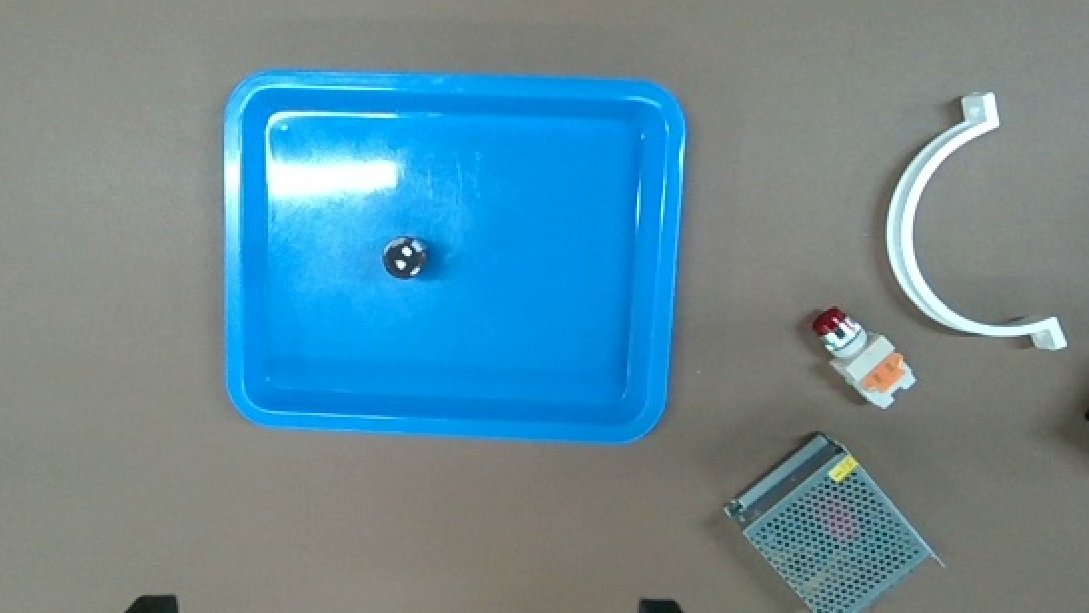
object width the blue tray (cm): 33.1
